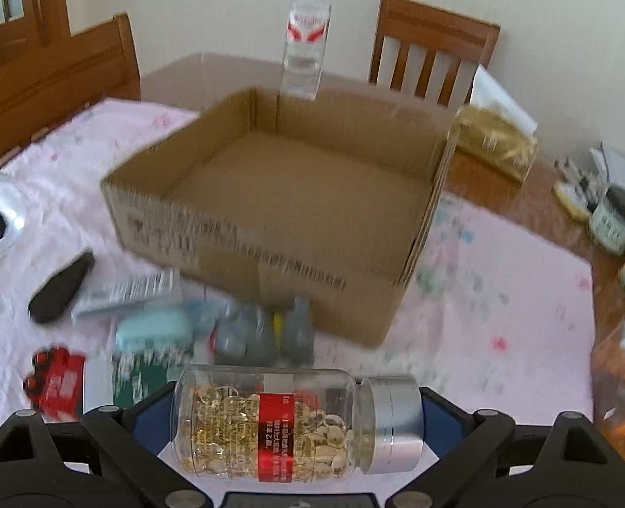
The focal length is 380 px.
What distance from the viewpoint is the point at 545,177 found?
0.53 m

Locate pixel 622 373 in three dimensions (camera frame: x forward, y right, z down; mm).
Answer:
(248, 279, 95)

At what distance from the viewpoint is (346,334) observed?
27.5cm

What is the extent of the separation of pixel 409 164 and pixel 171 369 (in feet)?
1.12

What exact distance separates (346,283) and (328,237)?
0.368ft

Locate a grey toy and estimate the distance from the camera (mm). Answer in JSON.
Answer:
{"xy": [261, 333], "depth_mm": 241}

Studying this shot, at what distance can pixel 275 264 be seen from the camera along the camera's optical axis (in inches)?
10.05

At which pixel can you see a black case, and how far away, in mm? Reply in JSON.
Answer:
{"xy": [63, 287], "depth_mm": 280}

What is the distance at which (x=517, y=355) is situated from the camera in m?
0.29

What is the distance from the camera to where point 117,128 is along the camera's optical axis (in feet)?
1.60

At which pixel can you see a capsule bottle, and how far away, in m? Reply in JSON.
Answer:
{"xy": [282, 426], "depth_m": 0.106}

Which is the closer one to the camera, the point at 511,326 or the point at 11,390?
the point at 11,390

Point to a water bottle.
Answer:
(305, 39)

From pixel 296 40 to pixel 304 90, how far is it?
0.289 feet

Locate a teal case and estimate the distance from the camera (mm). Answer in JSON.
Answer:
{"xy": [153, 333], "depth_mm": 250}

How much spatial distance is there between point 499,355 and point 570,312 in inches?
4.82

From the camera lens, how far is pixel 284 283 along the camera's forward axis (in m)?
0.27

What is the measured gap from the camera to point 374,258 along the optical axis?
0.33m

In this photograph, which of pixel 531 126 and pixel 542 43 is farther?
pixel 542 43

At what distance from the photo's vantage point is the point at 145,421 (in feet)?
0.32

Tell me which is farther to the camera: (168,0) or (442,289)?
(168,0)

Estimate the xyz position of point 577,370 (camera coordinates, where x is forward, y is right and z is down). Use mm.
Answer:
(283, 248, 99)
